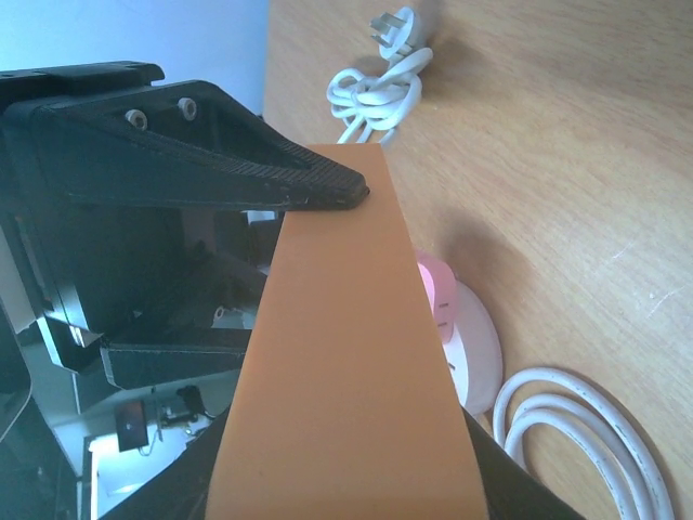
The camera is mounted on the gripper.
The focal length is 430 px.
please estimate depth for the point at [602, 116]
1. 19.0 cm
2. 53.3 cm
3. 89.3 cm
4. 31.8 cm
1.
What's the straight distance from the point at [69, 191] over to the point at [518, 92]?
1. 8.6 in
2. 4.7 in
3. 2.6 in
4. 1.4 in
1.
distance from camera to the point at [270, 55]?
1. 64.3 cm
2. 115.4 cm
1.
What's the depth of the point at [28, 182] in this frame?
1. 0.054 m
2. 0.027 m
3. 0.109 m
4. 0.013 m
3.
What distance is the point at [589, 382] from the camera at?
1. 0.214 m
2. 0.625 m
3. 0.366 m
1.
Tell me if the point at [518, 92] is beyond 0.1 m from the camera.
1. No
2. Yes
2.
